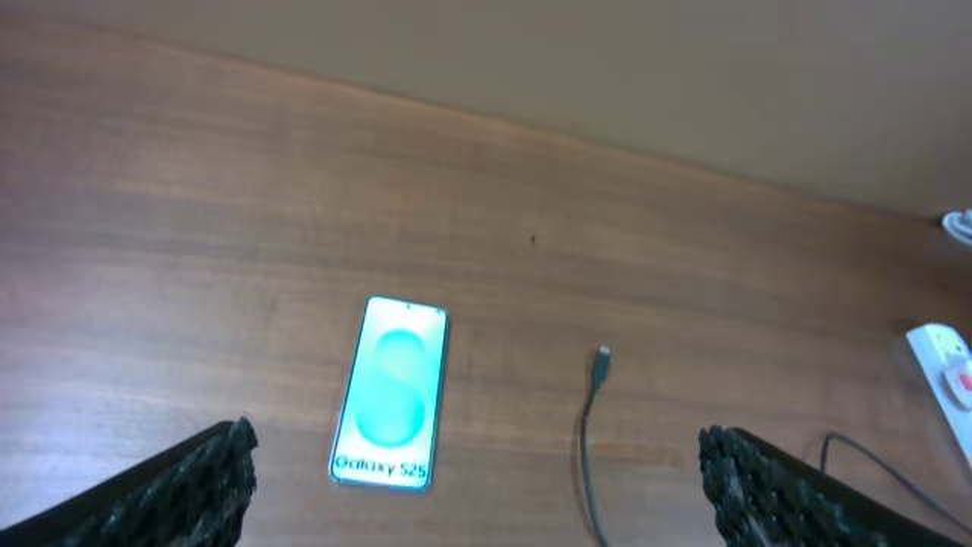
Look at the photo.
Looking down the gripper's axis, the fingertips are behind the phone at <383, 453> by 18.6 cm.
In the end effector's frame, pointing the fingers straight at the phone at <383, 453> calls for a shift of 7.3 cm to the left and 19.5 cm down.
